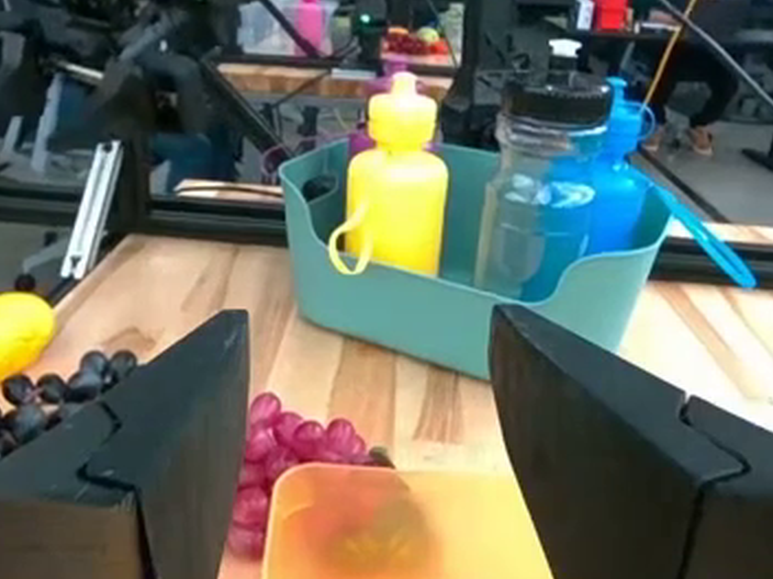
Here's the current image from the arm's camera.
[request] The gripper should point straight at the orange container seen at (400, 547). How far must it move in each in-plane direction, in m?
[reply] right: 0.027, down: 0.192
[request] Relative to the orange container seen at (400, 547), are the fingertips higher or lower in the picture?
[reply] higher
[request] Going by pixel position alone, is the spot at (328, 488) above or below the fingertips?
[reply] below
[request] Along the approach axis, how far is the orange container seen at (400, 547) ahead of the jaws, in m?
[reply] 0.152
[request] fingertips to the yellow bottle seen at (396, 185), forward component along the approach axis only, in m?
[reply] 0.377
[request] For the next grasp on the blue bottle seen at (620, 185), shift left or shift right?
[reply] right
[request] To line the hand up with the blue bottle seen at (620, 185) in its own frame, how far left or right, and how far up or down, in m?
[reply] right: 0.203, down: 0.095
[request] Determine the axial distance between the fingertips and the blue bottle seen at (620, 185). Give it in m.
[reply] 0.385
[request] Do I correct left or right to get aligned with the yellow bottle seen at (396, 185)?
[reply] right
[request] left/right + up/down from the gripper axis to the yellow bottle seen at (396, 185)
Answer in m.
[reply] right: 0.044, down: 0.093
